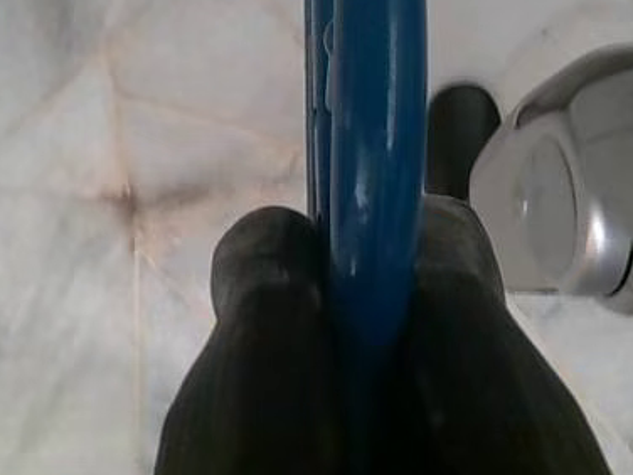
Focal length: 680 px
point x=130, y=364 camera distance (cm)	65
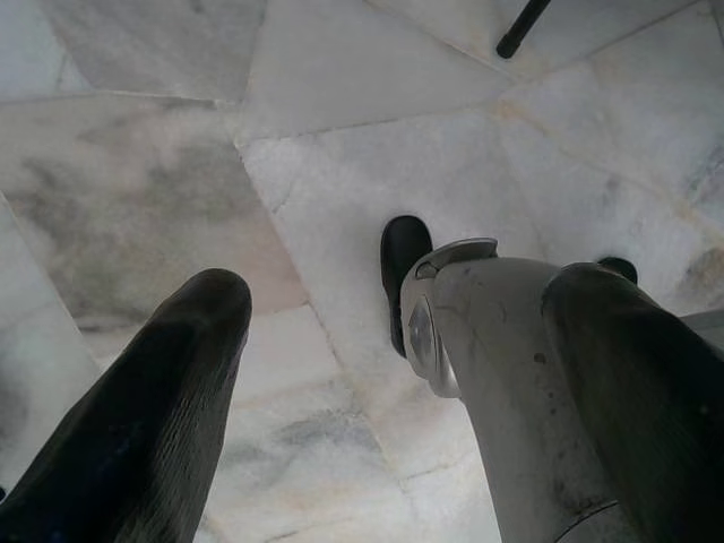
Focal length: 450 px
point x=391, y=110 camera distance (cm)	55
